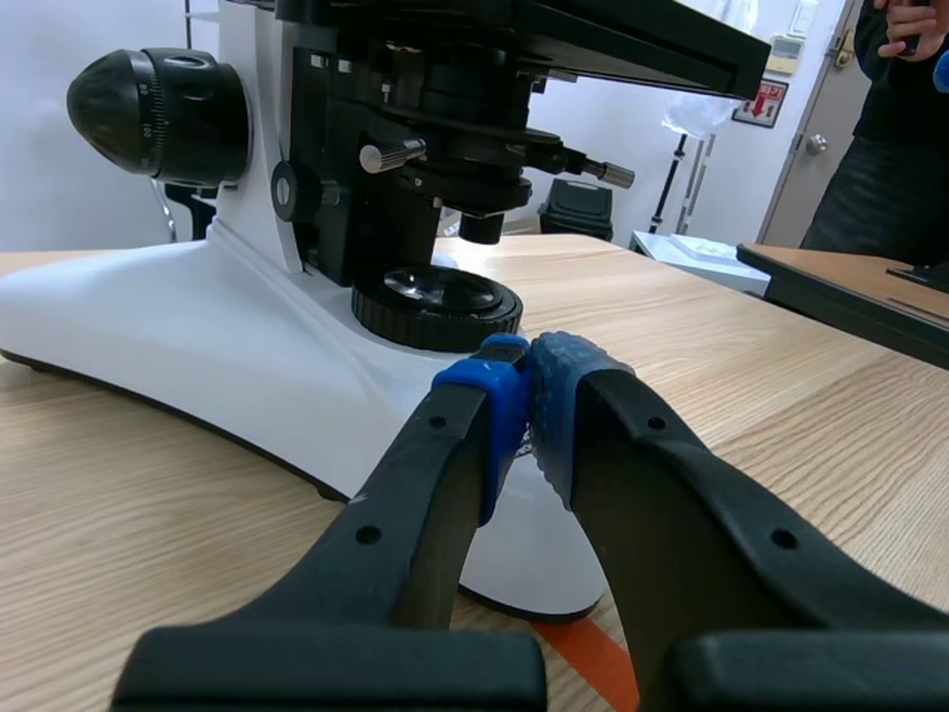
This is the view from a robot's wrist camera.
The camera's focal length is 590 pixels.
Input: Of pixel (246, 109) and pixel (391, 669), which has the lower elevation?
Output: pixel (391, 669)
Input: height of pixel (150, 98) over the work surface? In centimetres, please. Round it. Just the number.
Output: 13
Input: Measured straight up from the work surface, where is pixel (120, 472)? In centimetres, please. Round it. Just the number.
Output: 0
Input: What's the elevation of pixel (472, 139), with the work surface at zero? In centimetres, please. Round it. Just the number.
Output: 14
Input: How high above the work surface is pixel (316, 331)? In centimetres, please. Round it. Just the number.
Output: 7
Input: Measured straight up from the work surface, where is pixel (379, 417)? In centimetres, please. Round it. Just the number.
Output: 6
